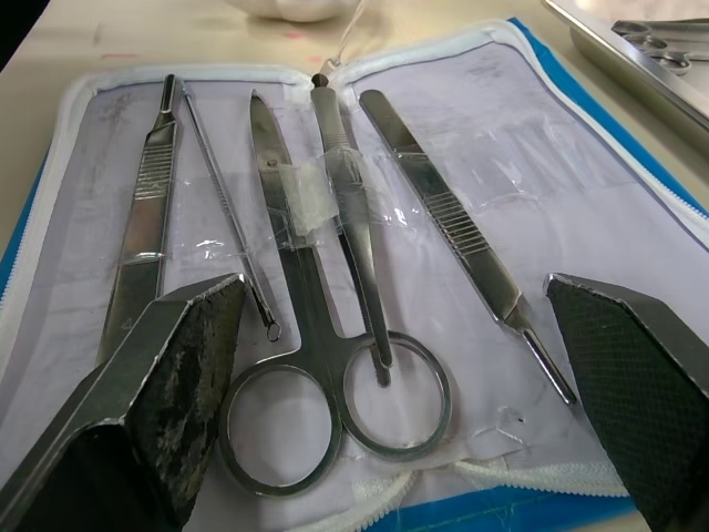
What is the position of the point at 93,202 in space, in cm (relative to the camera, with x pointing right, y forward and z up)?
(-7.2, 11.9, 1.7)

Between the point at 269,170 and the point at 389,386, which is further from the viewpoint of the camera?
the point at 269,170

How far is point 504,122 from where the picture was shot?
5.64 inches

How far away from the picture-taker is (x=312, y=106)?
0.493 feet

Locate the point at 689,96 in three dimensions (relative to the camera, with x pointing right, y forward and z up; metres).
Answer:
(0.109, 0.139, 0.054)

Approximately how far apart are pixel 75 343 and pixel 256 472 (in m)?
0.048

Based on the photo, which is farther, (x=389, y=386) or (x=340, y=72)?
(x=340, y=72)

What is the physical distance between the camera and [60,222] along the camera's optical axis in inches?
4.40

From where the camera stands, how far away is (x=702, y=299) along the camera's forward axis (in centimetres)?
10.1

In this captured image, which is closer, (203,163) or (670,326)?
(670,326)

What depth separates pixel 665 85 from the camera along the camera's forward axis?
0.147 m

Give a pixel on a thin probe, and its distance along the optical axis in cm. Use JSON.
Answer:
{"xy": [226, 205], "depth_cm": 12.0}

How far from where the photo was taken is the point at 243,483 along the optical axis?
81 mm

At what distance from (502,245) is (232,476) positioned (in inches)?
3.26

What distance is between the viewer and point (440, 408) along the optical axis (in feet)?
0.294

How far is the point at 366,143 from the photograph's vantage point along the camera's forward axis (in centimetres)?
13.9

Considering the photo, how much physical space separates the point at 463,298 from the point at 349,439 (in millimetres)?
42

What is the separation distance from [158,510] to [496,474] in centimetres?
5.9
